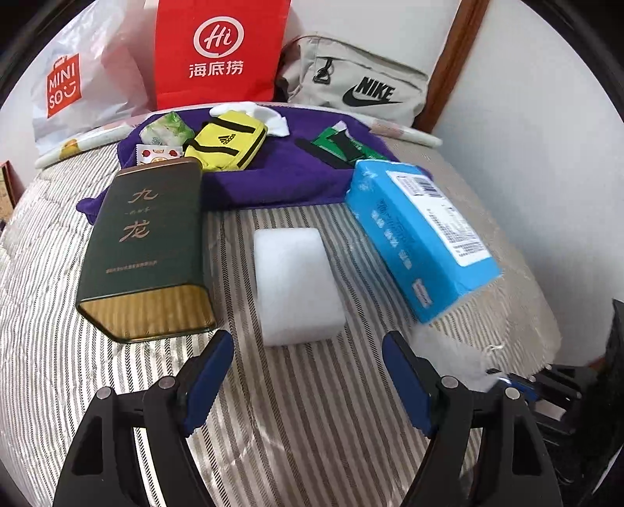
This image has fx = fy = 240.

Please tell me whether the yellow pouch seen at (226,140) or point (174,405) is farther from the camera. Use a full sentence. Between the yellow pouch seen at (226,140) and point (174,405), the one lying at greater depth is the yellow pouch seen at (226,140).
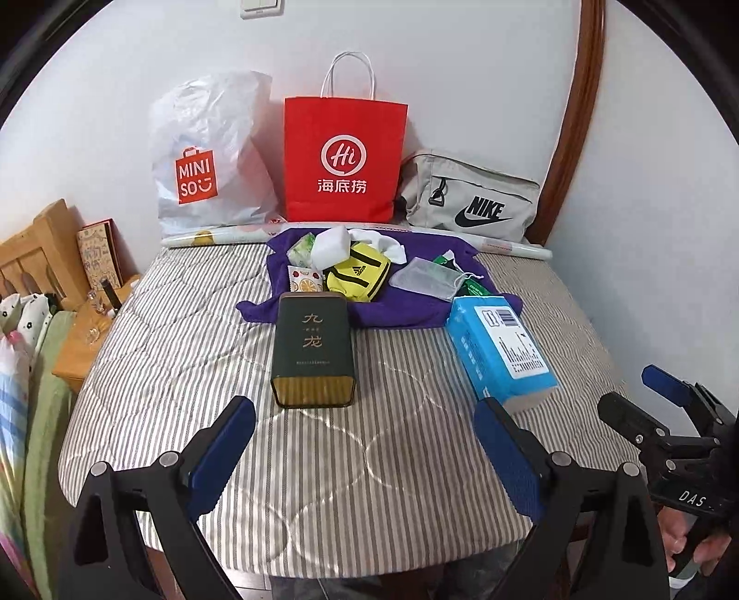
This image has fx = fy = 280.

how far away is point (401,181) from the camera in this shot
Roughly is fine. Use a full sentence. The distance from the camera to point (401,181) comes out to 578 millimetres.
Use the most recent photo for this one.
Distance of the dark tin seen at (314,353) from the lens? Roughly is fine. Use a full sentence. The distance between the lens and the dark tin seen at (314,353) is 266 millimetres.
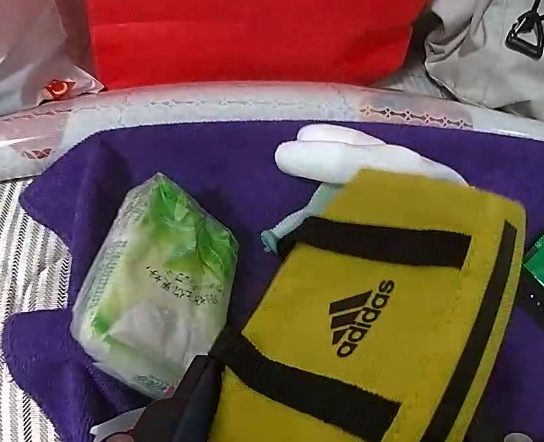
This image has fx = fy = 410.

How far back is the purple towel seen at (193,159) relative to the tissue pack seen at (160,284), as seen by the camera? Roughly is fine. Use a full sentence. The distance from the camera to the purple towel seen at (193,159) minus the distance to the tissue pack seen at (160,284) comes out to 61 millimetres.
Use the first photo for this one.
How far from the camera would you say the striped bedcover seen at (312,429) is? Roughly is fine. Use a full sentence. From the lens, the striped bedcover seen at (312,429) is about 127 millimetres away.
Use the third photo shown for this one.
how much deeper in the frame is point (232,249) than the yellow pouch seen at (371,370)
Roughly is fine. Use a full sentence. Point (232,249) sits deeper in the scene than the yellow pouch seen at (371,370), by 91 millimetres.
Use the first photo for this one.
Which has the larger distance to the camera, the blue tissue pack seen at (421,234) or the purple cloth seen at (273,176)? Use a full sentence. Between the blue tissue pack seen at (421,234) and the purple cloth seen at (273,176), the object deeper in the scene is the purple cloth.
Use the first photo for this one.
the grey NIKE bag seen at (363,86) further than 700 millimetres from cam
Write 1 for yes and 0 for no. 0
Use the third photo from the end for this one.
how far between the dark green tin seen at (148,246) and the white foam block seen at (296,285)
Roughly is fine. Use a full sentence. The distance from the dark green tin seen at (148,246) to the white foam block seen at (296,285) is 91 millimetres.
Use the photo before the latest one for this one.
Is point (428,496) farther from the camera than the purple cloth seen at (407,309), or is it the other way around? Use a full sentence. Comparing the purple cloth seen at (407,309) and point (428,496), the more distant object is the purple cloth seen at (407,309).
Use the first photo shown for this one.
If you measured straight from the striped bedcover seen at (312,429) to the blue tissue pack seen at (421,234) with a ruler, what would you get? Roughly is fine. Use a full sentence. From the striped bedcover seen at (312,429) to the blue tissue pack seen at (421,234) it is 157 millimetres.
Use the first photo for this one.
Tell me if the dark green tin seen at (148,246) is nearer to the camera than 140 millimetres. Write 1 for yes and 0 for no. 1
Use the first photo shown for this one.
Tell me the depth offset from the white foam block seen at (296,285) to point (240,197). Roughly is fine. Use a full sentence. The camera's distance to point (240,197) is greater than its distance to the white foam block seen at (296,285) by 54 millimetres.
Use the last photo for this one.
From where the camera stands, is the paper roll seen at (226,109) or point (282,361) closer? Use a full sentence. Measured from the camera, the closer of the paper roll seen at (226,109) and point (282,361) is point (282,361).
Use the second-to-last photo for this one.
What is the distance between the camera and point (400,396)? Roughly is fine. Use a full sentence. The z-distance from the camera to point (400,396) is 314 millimetres.
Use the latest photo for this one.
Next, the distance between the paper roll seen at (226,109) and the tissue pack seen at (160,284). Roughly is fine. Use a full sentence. From the paper roll seen at (226,109) to the tissue pack seen at (160,284) it is 110 millimetres.
